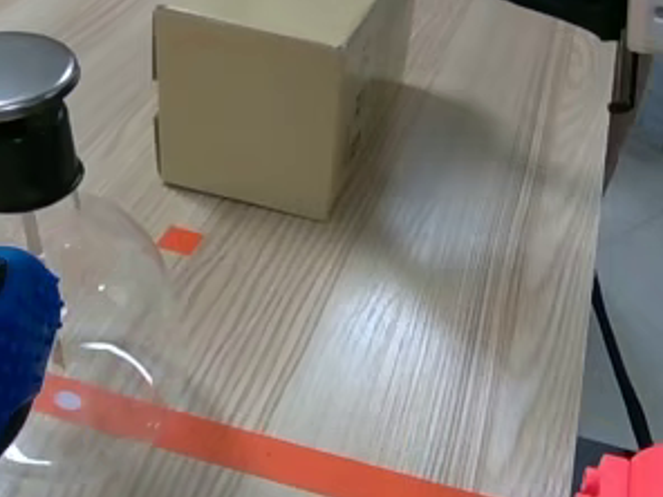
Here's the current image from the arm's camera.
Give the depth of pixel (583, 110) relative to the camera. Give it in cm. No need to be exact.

Depth: 59 cm.

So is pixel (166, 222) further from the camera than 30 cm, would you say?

Yes.

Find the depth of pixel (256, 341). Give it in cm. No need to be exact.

I'd say 40 cm.

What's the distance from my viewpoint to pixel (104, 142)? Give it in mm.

Close to 521 mm.

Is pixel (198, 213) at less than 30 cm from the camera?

No.

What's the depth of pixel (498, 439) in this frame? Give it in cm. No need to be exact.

Depth: 36 cm.

